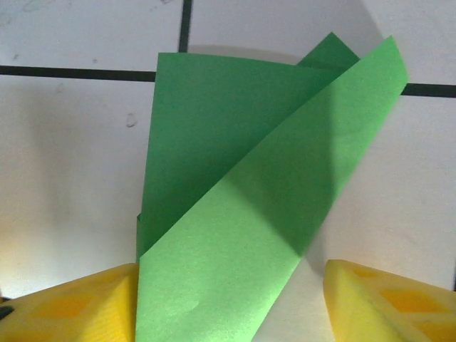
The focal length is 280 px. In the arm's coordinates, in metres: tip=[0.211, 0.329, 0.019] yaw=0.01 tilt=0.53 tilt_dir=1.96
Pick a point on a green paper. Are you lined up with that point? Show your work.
Green paper: pixel (212, 277)
Spot straight below the gripper: (234, 277)
Gap right in the picture ≈ -0.004 m
Gap up in the picture ≈ 0.003 m
Picture right, in the arm's axes = (cos(yaw), sin(yaw)) = (cos(0.01), sin(0.01)) = (1.000, 0.010)
Picture up, in the arm's axes = (-sin(yaw), cos(yaw)) = (-0.010, 1.000)
Move = gap right × picture right + gap up × picture up = -0.004 × (1.000, 0.010) + 0.003 × (-0.010, 1.000) = (-0.004, 0.003) m
Goal = tip + move = (0.211, 0.329) + (-0.004, 0.003) = (0.207, 0.332) m
Length of the move = √((-0.004)² + 0.003²) = 0.005 m
Lined up (within 0.02 m)? 0.005 < 0.02, so yes
